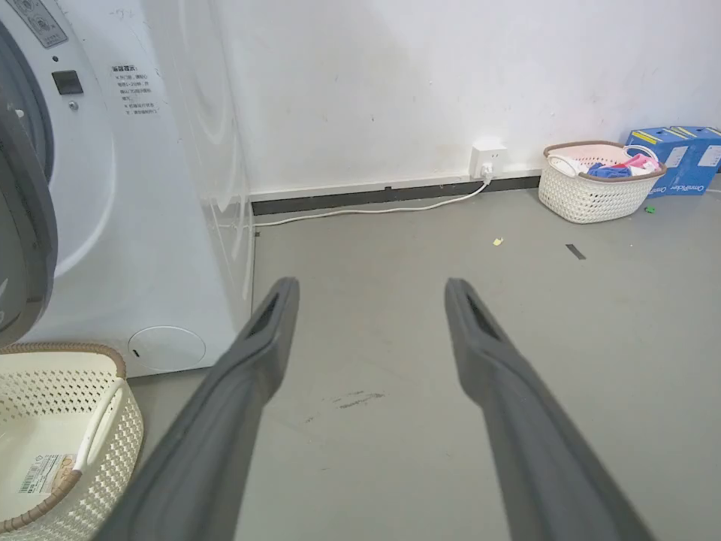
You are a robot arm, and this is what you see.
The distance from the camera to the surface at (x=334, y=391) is 25 in.
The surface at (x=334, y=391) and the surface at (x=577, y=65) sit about 41 in from each other.
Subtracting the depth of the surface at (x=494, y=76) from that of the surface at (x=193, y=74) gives -19 in.
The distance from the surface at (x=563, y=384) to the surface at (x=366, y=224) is 24 in.
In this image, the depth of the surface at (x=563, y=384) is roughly 25 in.
